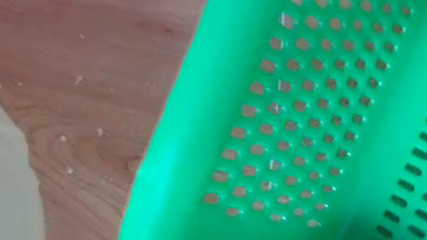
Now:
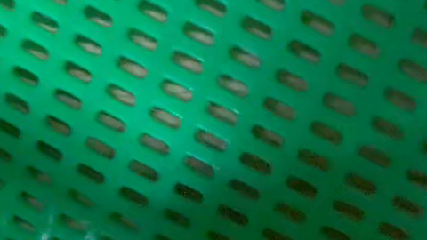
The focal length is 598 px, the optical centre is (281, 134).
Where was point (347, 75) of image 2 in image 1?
out of view
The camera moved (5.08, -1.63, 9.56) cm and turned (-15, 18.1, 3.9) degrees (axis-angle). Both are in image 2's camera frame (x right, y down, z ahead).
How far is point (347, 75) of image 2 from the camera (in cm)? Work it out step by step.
In image 1: out of view, so can't triangulate
Depth ≈ 13.5 cm
